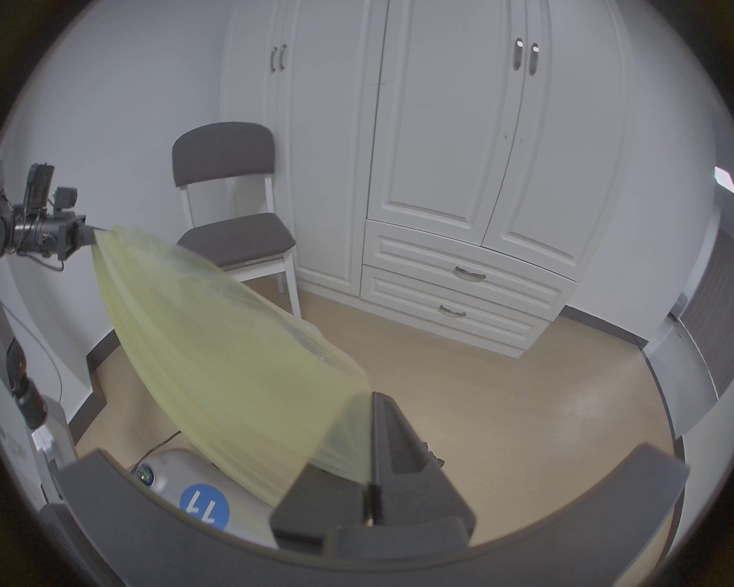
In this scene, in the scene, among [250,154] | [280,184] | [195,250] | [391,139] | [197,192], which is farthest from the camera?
[197,192]

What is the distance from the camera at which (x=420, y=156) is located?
0.499 meters

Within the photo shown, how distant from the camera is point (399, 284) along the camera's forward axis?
0.783 m

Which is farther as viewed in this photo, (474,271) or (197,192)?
(197,192)

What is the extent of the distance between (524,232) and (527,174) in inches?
6.92

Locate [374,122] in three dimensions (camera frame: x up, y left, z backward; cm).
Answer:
(51.8, -2.1, -48.0)

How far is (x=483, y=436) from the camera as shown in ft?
1.675

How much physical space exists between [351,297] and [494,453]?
33.03 inches

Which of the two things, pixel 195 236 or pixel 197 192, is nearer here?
pixel 195 236

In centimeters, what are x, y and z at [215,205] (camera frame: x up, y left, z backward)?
(54.7, 93.2, -97.4)

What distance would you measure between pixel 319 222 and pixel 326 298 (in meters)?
0.395

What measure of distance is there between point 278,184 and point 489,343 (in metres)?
1.128

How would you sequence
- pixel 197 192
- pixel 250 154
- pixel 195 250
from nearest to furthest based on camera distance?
1. pixel 195 250
2. pixel 250 154
3. pixel 197 192

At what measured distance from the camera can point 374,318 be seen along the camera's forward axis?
922 mm

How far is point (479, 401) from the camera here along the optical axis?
0.615 metres

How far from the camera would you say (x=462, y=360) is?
763mm

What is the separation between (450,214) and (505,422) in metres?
0.743

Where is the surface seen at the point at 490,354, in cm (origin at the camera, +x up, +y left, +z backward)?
(-26.9, -56.2, -79.2)

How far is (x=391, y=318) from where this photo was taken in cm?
91.1

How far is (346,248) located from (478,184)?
521 mm

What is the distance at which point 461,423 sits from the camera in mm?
551

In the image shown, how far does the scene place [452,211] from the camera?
1.824ft

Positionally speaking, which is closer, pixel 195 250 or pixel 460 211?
pixel 195 250
